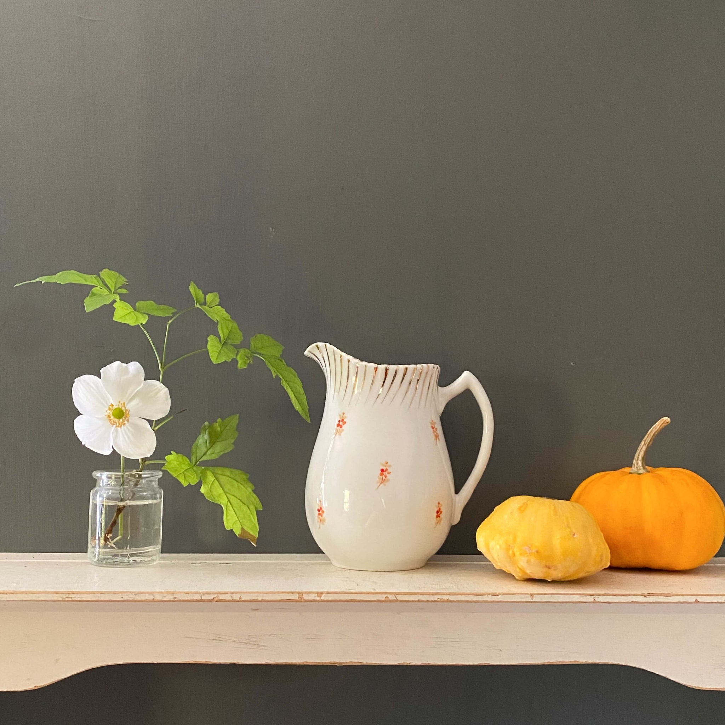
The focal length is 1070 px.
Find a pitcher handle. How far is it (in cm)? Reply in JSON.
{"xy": [486, 437], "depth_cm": 79.7}
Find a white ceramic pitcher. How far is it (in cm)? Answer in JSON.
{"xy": [385, 462], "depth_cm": 76.0}
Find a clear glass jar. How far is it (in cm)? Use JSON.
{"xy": [125, 518], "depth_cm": 77.8}
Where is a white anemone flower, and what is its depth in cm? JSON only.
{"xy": [119, 410], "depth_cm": 76.3}
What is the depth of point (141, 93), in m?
0.88
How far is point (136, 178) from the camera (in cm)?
87.6
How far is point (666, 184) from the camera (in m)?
0.89
